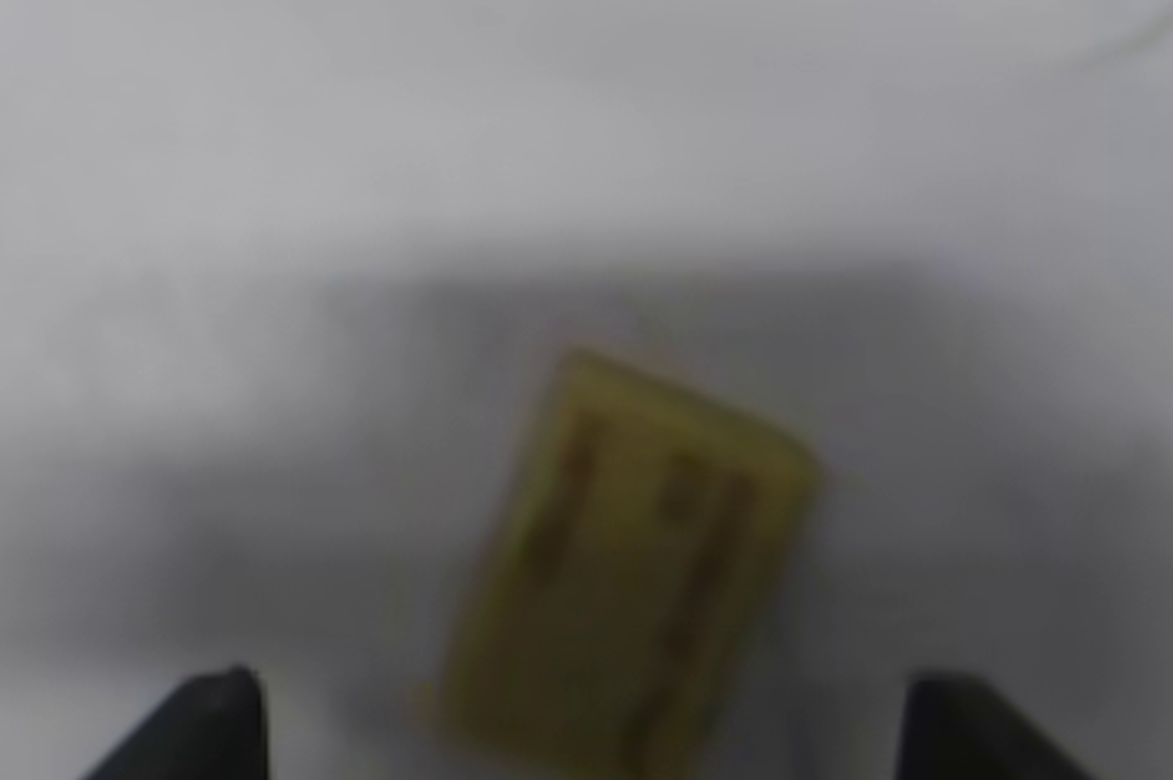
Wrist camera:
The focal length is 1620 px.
(1) Give your best guess for how wide the yellow eraser seen at <632, 580> is.
Solution: roughly 0.9 in
(2) Okay, and how long is the yellow eraser seen at <632, 580>?
Solution: roughly 1.4 in
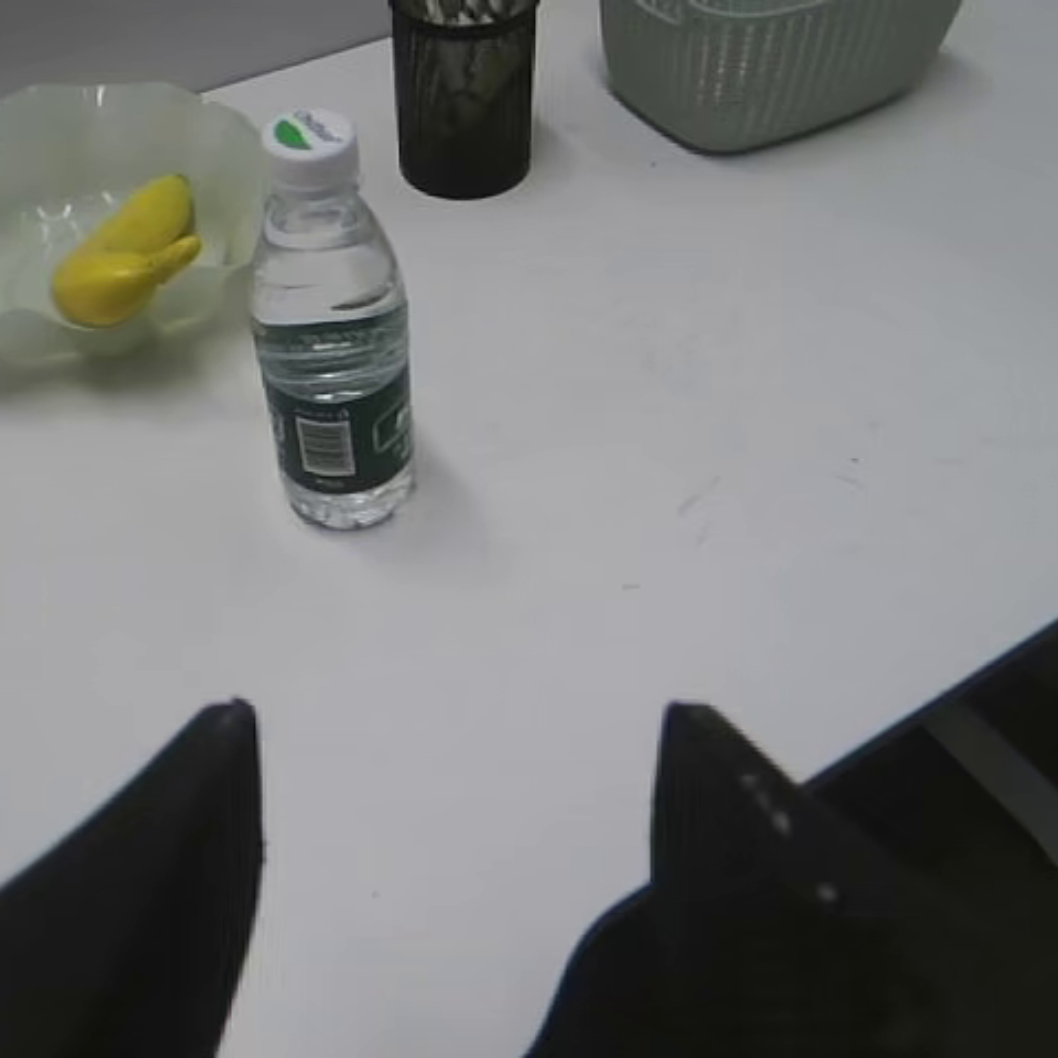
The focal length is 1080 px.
(3) Give your best guess for how wide the bottle seen at <336, 355> is.
Solution: roughly 2.2 in
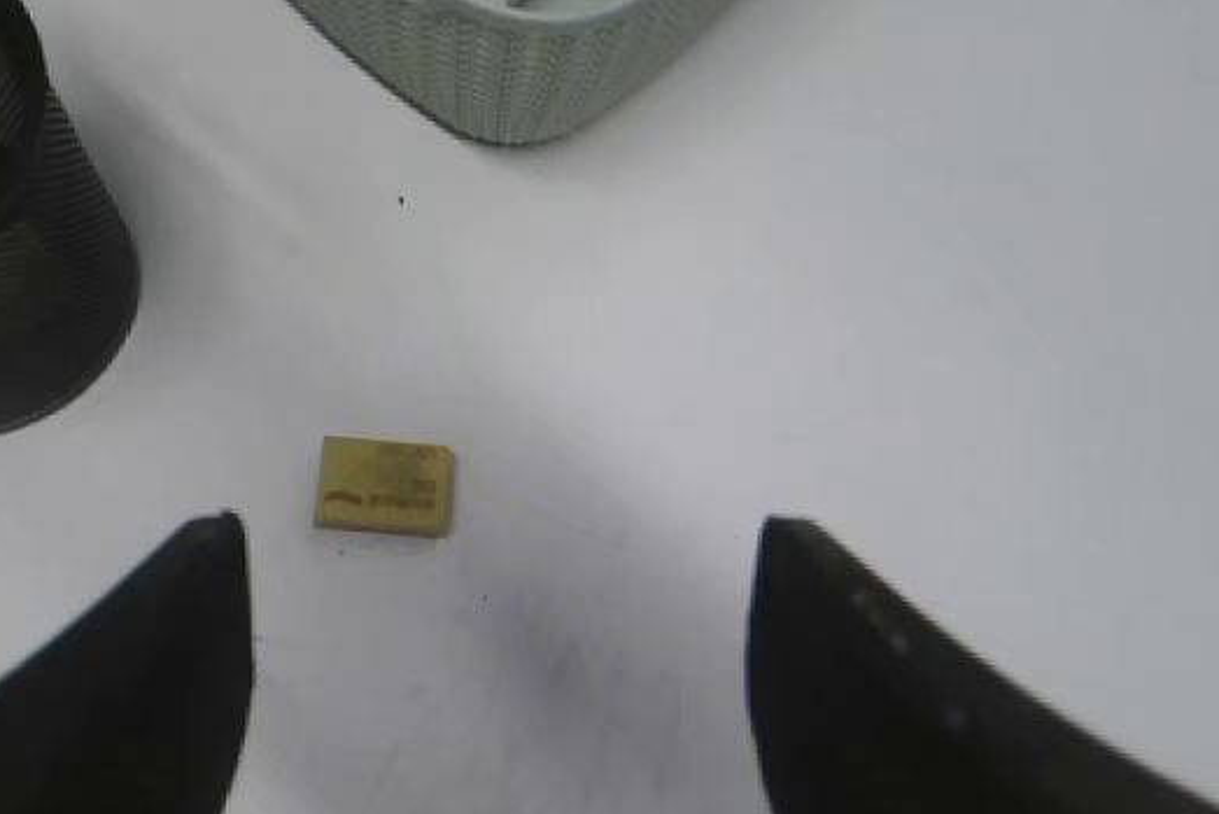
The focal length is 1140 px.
(4) Give your best guess for how wide the eraser seen at <385, 486> is.
Solution: roughly 0.9 in
